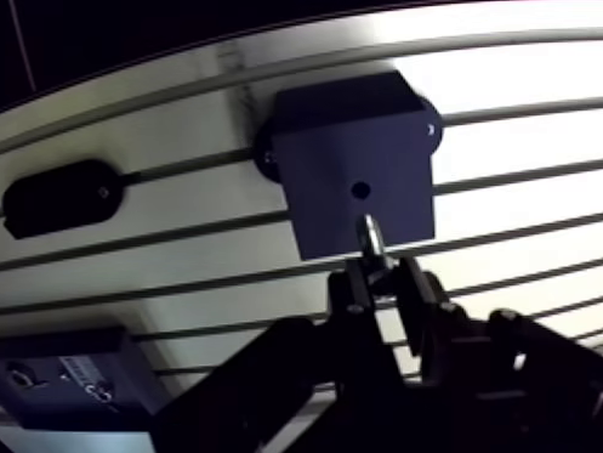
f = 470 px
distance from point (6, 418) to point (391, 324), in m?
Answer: Roughly 0.498 metres
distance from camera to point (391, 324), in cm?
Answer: Roughly 38.3 centimetres
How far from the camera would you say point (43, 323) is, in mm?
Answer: Roughly 385 millimetres
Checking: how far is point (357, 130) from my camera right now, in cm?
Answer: Roughly 21.2 centimetres
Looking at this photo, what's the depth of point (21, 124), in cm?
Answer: Roughly 27.5 centimetres
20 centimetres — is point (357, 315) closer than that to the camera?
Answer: Yes
